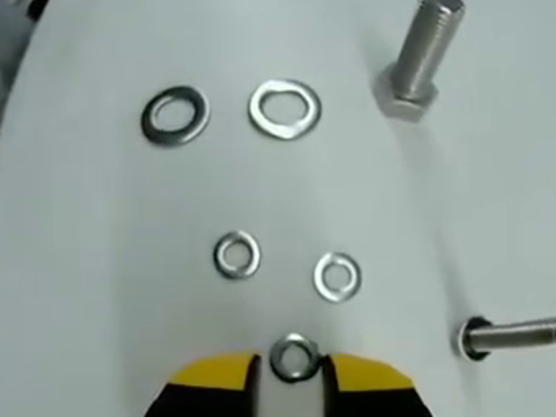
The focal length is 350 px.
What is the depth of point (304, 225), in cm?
14.1
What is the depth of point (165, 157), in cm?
15.4
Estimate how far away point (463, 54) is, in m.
0.18
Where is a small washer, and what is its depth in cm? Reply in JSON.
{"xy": [158, 136], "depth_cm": 15.7}
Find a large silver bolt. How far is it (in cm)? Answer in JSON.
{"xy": [405, 92], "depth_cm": 15.0}
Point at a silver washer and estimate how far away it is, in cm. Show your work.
Position in the image: (274, 87)
Edge pixels: (248, 109), (320, 109)
Size in pixels = 320 - 248 = 72 px
Real size ≈ 3.5 cm
Distance = focal length · real size / size in pixels = 350 · 3.5 / 72 = 17.0 cm
